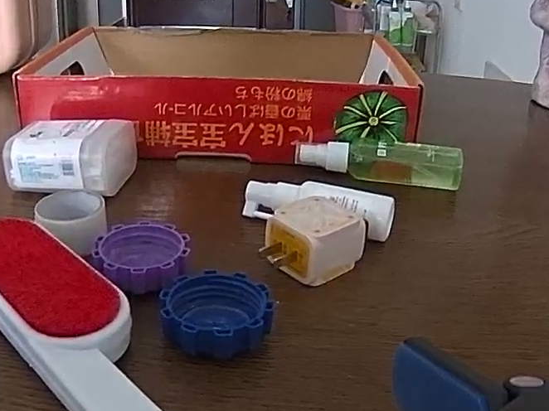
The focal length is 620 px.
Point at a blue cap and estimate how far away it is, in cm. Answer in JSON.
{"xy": [215, 313], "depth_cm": 29.2}
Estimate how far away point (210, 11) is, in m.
4.892
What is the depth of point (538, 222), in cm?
39.8
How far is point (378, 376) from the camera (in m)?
0.268
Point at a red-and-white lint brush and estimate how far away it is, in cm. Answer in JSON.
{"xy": [69, 311], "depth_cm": 27.2}
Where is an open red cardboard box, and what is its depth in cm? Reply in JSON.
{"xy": [217, 103], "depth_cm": 47.0}
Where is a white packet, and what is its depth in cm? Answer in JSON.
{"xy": [69, 157], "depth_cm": 41.7}
